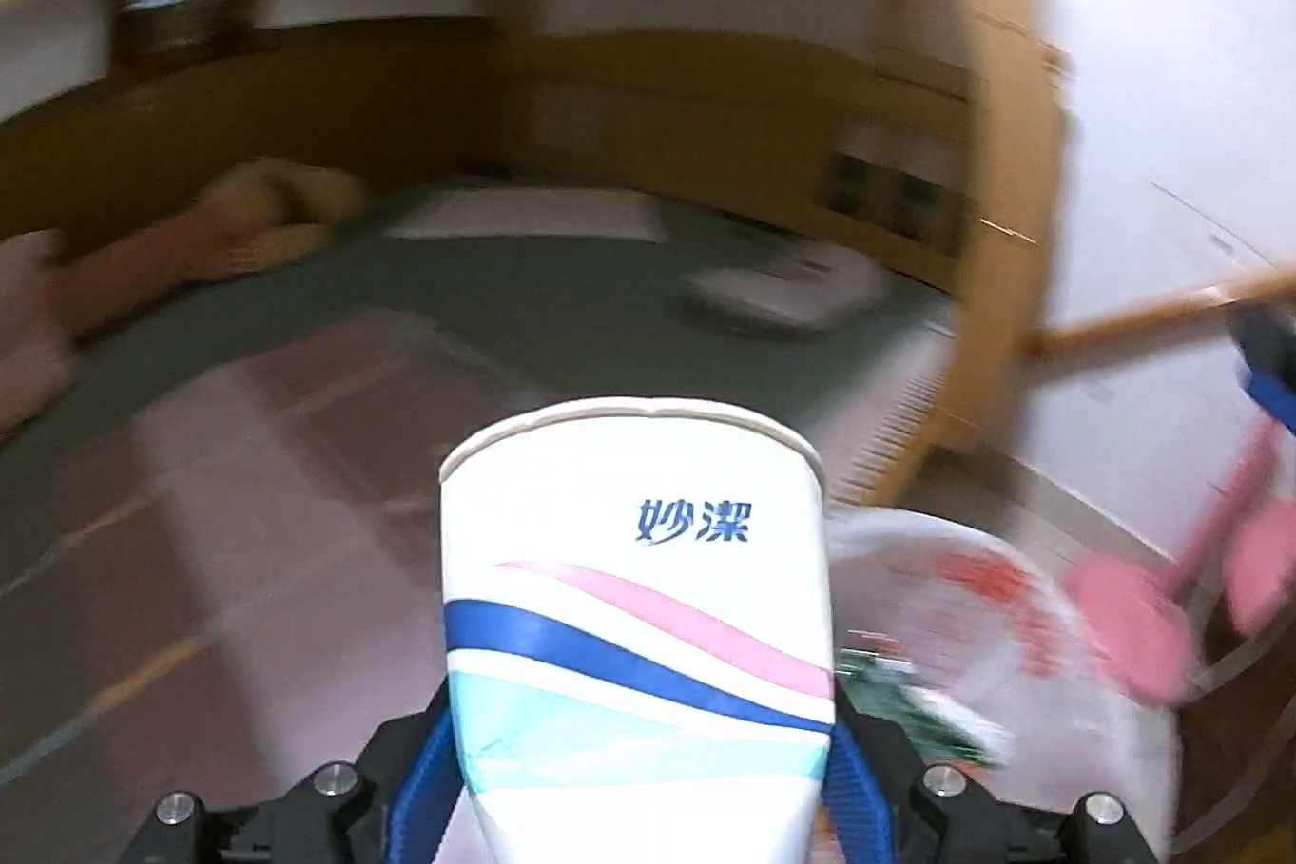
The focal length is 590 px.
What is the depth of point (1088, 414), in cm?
92.8
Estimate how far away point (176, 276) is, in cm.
73.9
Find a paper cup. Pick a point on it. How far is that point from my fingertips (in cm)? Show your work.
Where the fingertips would meet: pixel (637, 672), depth ≈ 13.1 cm
Paper cup: pixel (638, 600), depth ≈ 9.5 cm
Forward = object depth - fingertip depth = 9.5 - 13.1 = -3.6 cm
Right of the fingertips ≈ 0.0 cm
Down from the fingertips ≈ -2.2 cm
Distance = √(forward² + right² + down²) = √((-3.6)² + 0.0² + (-2.2)²) = 4.2 cm
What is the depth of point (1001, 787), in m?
0.299
